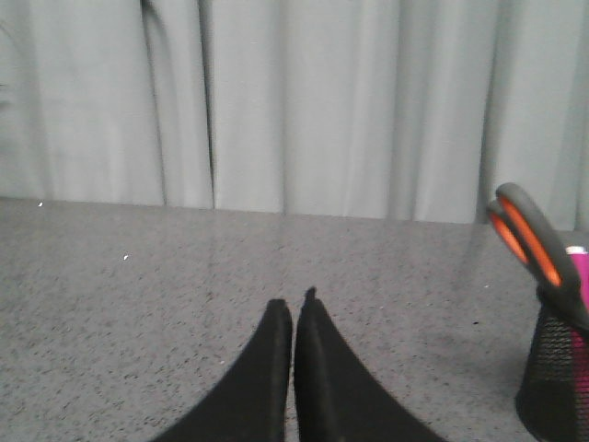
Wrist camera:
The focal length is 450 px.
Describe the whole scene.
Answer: A grey speckled surface stretches back to a pale grey curtain. On the right, a dark mesh holder contains an item with a black and orange looped handle and something bright pink. Dark gripper fingers reach in from the bottom of the view.
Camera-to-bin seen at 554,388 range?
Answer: 29.7 centimeters
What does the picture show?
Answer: A robot gripper is over a mostly empty speckled surface, with a black mesh container at the right and a light curtain behind.
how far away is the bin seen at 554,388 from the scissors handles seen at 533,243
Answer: 10.7 centimeters
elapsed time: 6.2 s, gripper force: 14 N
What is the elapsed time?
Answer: The elapsed time is 6.2 s.
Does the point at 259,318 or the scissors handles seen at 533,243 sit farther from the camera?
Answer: the point at 259,318
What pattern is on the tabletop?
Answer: Fine speckles
